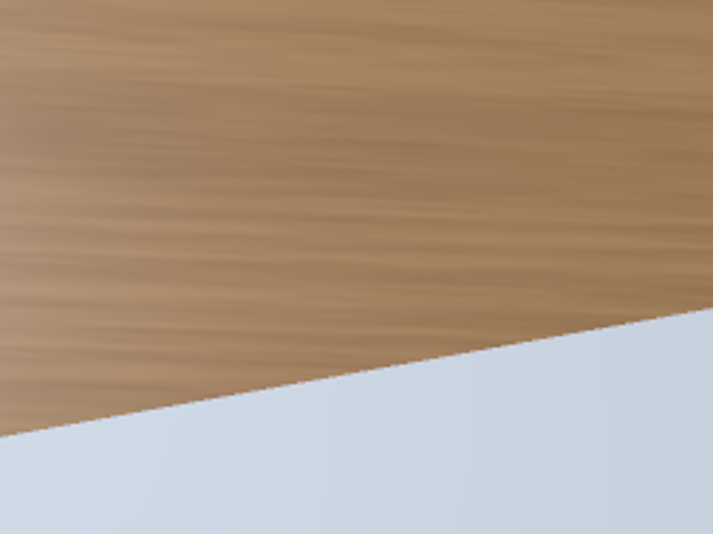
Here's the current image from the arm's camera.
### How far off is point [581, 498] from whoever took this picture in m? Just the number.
0.17

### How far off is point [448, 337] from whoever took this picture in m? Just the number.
0.17

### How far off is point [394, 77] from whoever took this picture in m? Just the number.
0.19

